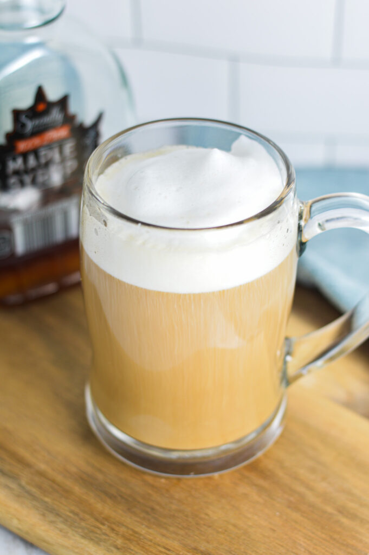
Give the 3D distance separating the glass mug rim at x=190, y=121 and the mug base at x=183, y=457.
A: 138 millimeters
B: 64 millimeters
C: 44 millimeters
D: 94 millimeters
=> A
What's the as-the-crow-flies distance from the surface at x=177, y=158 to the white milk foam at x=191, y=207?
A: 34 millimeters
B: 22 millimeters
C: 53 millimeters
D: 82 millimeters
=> A
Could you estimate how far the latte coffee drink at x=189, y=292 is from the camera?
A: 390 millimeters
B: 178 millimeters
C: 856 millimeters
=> A
